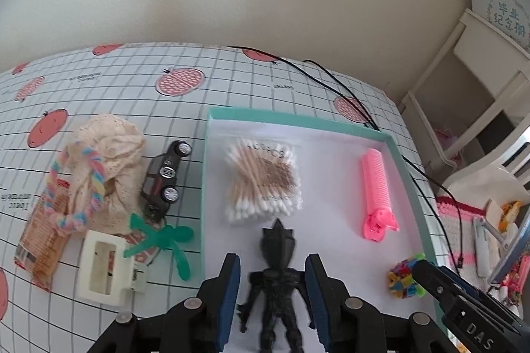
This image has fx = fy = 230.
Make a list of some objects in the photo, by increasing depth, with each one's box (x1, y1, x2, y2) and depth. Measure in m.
1. white plastic part: [77, 230, 146, 306]; 0.140 m
2. black toy car: [141, 140, 192, 222]; 0.154 m
3. beige lace scrunchie: [68, 114, 146, 234]; 0.155 m
4. green plastic propeller: [123, 213, 194, 281]; 0.160 m
5. cotton swab pack: [226, 138, 302, 222]; 0.177 m
6. colorful toy ball: [388, 253, 426, 299]; 0.178 m
7. pink plastic comb: [362, 149, 399, 242]; 0.199 m

